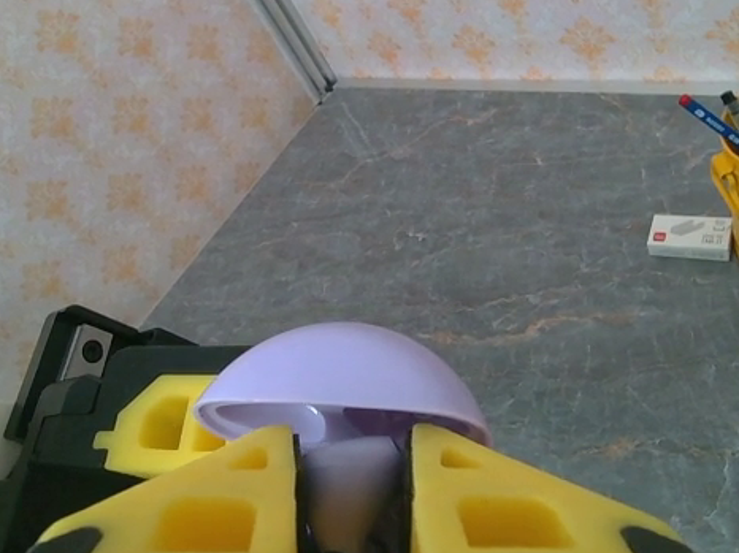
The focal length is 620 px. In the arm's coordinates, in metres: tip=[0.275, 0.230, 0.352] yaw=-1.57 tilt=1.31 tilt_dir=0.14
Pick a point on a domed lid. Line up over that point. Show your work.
Domed lid: at (341, 382)
Where the gripper would land: (360, 459)
Offset right in the picture ≈ 0.002 m
Offset up in the picture ≈ 0.006 m
Picture right, in the arm's axes = (cos(yaw), sin(yaw)) = (cos(-1.57), sin(-1.57)) = (0.001, -1.000)
Picture up, in the arm's axes = (-sin(yaw), cos(yaw)) = (1.000, 0.001)
Move = offset right * picture right + offset up * picture up = 0.002 * (0.001, -1.000) + 0.006 * (1.000, 0.001) = (0.006, -0.002) m
New position = tip + move = (0.275, 0.230) + (0.006, -0.002) = (0.281, 0.228) m
Distance to move = sqrt(0.006^2 + (-0.002)^2) = 0.006 m
Lined up before the move (within 0.02 m)? 0.006 < 0.02, so yes
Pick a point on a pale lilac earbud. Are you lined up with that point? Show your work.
Pale lilac earbud: at (359, 509)
Where the gripper would land: (360, 459)
Offset right in the picture ≈ -0.002 m
Offset up in the picture ≈ -0.006 m
Picture right, in the arm's axes = (cos(yaw), sin(yaw)) = (cos(-1.57), sin(-1.57)) = (0.001, -1.000)
Picture up, in the arm's axes = (-sin(yaw), cos(yaw)) = (1.000, 0.001)
Move = offset right * picture right + offset up * picture up = -0.002 * (0.001, -1.000) + (-0.006) * (1.000, 0.001) = (-0.006, 0.002) m
New position = tip + move = (0.275, 0.230) + (-0.006, 0.002) = (0.269, 0.232) m
Distance to move = sqrt((-0.006)^2 + 0.002^2) = 0.006 m
Lined up (within 0.02 m)? 0.006 < 0.02, so yes
